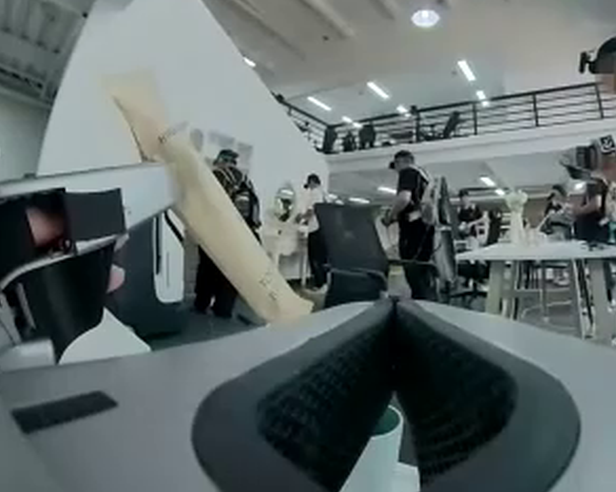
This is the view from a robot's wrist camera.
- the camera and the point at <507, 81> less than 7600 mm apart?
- yep
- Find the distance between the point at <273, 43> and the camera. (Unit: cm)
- It's roughly 685.0 cm from the lens.
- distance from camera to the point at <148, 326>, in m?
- 2.160 m from the camera.
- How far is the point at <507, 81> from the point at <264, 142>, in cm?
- That's roughly 447.3 cm.
